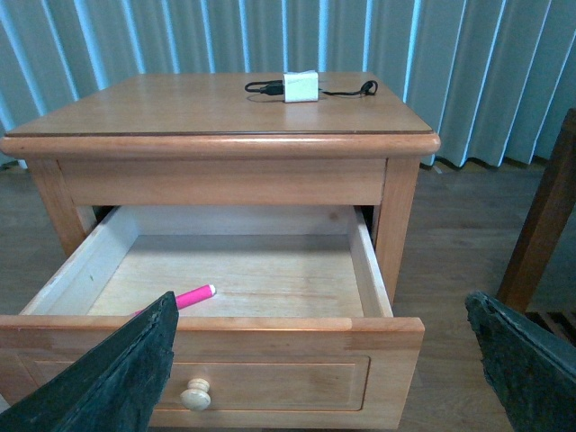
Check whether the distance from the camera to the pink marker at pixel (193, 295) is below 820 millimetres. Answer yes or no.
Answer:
yes
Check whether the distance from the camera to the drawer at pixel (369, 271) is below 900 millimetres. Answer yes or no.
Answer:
yes
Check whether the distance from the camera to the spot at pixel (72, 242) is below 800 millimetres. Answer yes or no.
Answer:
yes
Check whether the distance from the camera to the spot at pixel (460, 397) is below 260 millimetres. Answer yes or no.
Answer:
no
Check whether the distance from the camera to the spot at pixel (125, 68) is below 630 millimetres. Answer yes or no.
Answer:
no
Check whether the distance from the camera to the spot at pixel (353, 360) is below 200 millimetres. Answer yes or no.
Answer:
no
